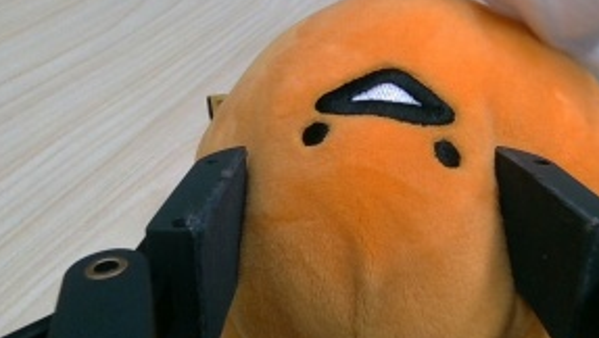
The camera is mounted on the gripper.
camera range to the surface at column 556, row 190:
7.3 centimeters
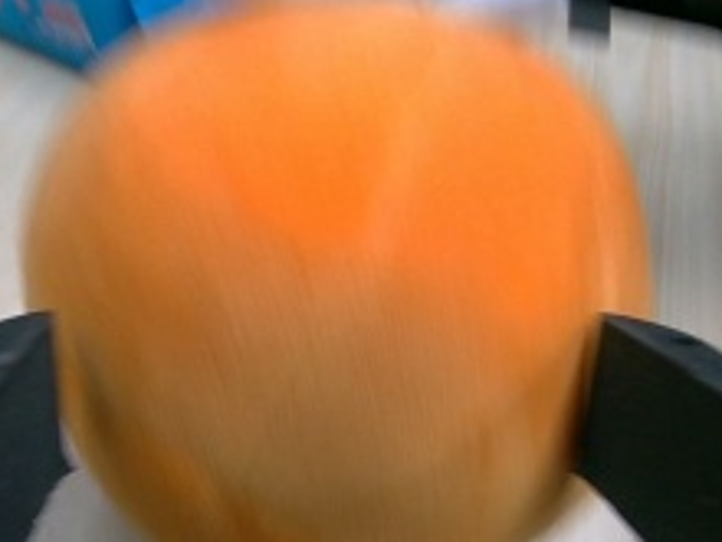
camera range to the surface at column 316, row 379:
9.5 centimeters
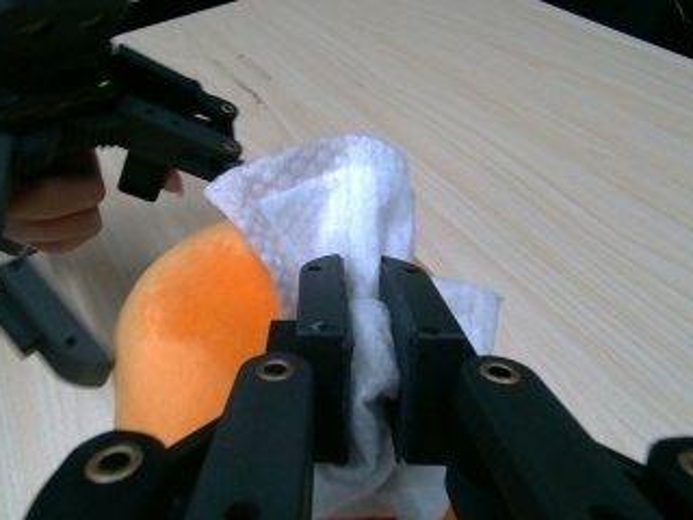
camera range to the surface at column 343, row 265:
10.1 centimeters
